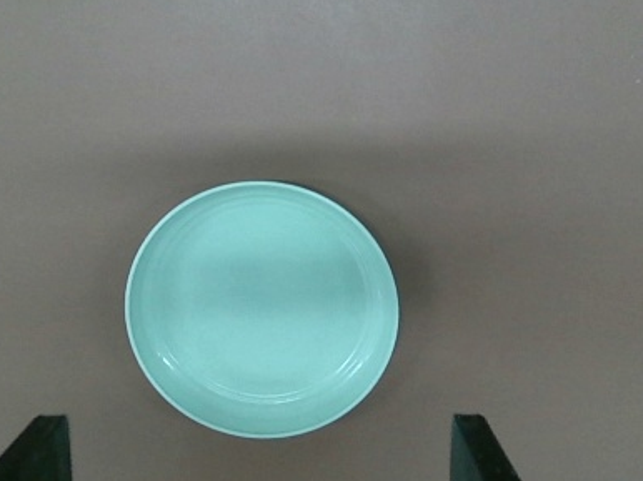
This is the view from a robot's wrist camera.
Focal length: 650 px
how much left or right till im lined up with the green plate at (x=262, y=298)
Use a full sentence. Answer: The side offset from the fingertips to the green plate works out to 2.1 centimeters left.
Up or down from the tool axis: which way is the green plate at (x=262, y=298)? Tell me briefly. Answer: Shift down.
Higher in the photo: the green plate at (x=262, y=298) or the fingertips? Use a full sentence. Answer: The green plate at (x=262, y=298) is higher in the photo.
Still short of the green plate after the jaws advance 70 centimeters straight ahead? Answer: No
